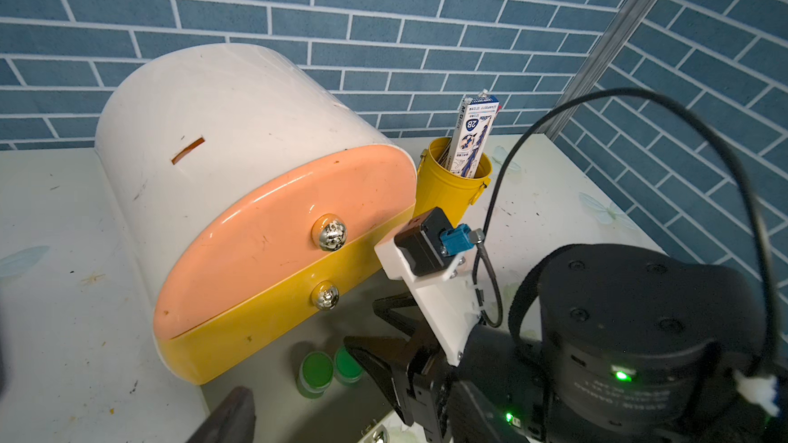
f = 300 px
Input: In the direction the gripper is pointing, how far off is the knob near (327, 230)? Use centimeters.
Output: 10.6
Input: Looking at the image, how far left or right of the fingertips is the knob near (327, 230)? Use centimeters. Positive means right.
Output: -1.6
Input: How far do the arm's fingertips sit from the yellow bucket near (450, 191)? Use centimeters.
Output: 38.7
